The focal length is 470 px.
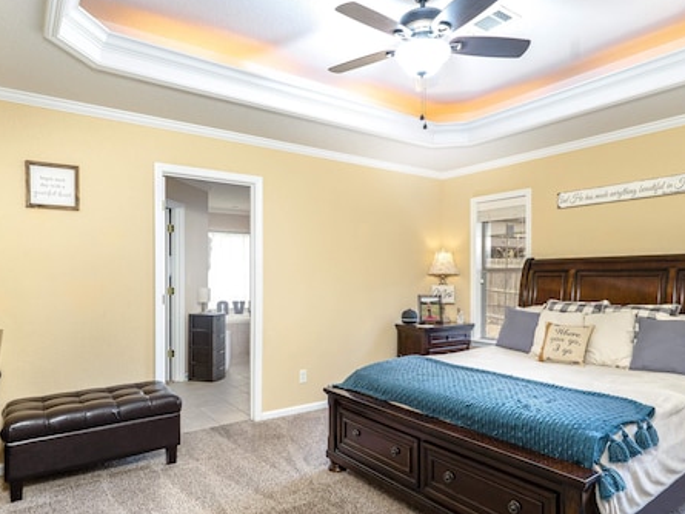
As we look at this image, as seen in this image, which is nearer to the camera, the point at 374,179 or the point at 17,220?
the point at 17,220

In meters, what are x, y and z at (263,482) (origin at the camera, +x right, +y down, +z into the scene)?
(-0.49, 1.41, 2.88)

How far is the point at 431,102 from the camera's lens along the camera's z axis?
14.2 ft

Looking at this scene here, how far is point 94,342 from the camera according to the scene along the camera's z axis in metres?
3.41

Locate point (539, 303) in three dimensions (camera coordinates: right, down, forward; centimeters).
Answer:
(178, 43, 430)

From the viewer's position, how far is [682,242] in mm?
3651

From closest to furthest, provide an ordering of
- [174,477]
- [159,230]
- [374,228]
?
[174,477]
[159,230]
[374,228]

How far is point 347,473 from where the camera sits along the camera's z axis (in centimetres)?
302

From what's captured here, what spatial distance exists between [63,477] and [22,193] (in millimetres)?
1888

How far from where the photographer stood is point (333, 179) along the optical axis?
4725 millimetres

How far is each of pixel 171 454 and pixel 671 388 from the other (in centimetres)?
307

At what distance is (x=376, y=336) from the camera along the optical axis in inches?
196

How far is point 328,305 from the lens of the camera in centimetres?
463

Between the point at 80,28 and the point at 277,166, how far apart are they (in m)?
1.99

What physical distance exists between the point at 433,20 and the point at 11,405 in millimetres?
3272

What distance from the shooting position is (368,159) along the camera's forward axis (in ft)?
16.2

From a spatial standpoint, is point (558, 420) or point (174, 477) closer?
point (558, 420)

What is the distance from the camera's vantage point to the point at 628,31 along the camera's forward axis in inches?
122

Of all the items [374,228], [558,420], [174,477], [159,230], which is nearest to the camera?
[558,420]

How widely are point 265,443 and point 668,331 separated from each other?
289cm

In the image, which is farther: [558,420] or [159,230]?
[159,230]

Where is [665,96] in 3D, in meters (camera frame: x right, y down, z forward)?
(2.19, -1.08, 3.30)

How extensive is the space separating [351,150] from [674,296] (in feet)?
9.59
